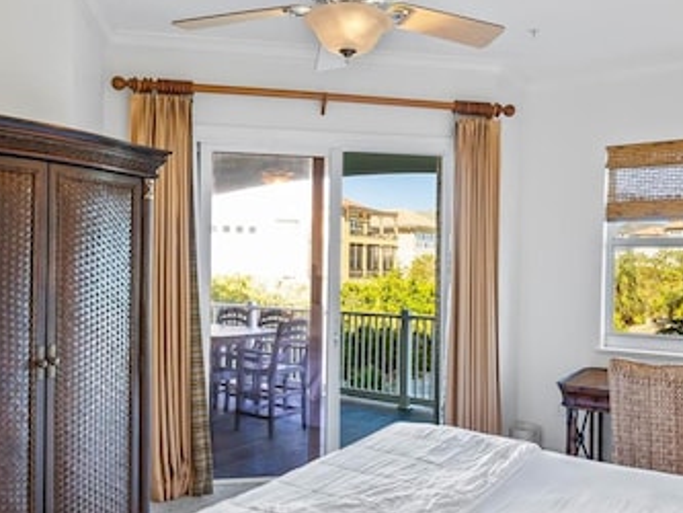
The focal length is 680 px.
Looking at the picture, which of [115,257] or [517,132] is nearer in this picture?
[115,257]

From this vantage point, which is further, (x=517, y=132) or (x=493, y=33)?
(x=517, y=132)

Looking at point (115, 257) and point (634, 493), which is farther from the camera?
point (115, 257)

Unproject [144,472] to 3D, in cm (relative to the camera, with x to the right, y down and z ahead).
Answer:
(-84, 93, 294)

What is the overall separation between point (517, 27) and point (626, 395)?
2043 millimetres

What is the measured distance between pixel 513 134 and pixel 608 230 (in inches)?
35.1

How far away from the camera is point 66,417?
262cm

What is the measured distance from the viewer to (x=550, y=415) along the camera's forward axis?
14.6 feet

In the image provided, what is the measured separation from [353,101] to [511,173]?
3.93ft

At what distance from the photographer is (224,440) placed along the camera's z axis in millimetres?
4160

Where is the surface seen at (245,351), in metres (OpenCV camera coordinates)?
(-0.59, 0.59, 4.20)

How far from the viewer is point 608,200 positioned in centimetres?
437

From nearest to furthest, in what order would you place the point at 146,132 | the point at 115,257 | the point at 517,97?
the point at 115,257 < the point at 146,132 < the point at 517,97

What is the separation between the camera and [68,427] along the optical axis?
8.61 feet

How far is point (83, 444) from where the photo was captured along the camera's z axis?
2679mm

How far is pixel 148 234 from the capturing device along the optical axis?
2.98 metres

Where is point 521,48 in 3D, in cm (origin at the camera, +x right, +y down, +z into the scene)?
(108, -125, 404)

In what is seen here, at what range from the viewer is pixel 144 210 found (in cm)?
296

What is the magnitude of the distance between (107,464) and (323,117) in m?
2.35

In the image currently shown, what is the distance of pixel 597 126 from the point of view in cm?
440

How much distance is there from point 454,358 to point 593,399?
87 cm

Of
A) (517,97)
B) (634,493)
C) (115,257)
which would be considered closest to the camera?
(634,493)

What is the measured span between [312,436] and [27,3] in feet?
9.26
